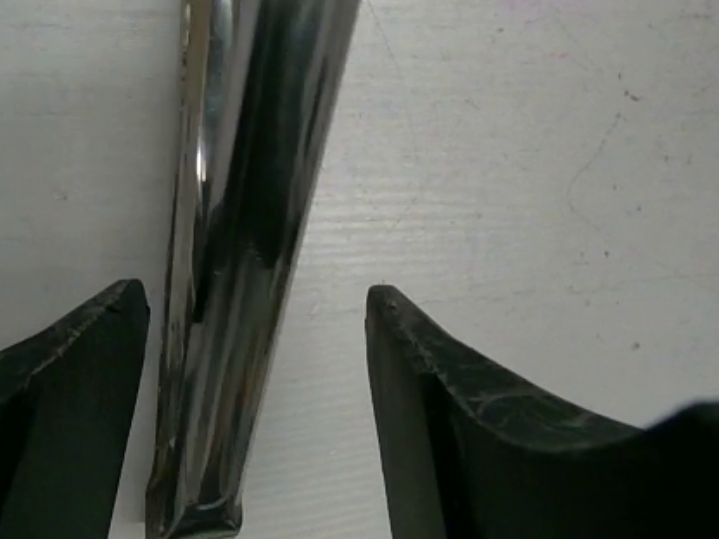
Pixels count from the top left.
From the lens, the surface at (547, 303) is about 23.2 centimetres away.
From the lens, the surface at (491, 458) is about 6.7 centimetres away.
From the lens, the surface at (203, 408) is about 16.1 centimetres away.
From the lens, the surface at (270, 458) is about 21.2 centimetres away.
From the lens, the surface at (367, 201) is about 19.8 centimetres away.
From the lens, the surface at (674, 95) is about 22.5 centimetres away.
